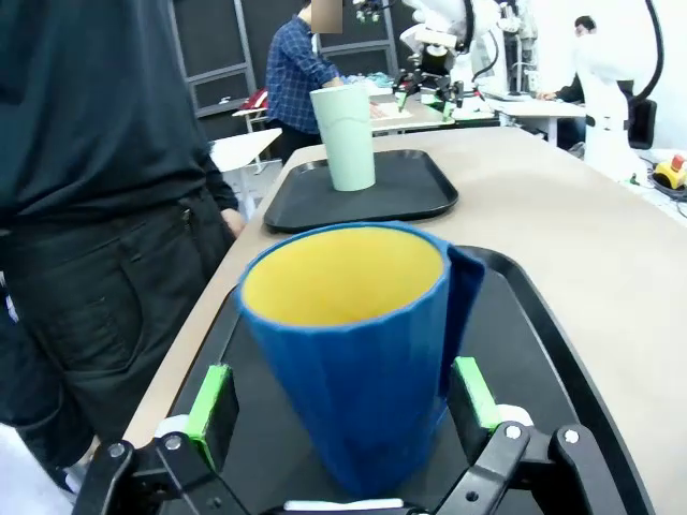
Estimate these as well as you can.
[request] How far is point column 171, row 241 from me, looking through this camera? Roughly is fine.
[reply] 390 millimeters
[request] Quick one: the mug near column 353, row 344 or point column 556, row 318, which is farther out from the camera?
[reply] Point column 556, row 318
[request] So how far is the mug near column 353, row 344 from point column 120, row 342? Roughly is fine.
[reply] 298 millimeters
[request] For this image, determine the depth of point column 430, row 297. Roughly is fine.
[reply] 113 millimeters
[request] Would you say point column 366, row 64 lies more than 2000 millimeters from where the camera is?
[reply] Yes
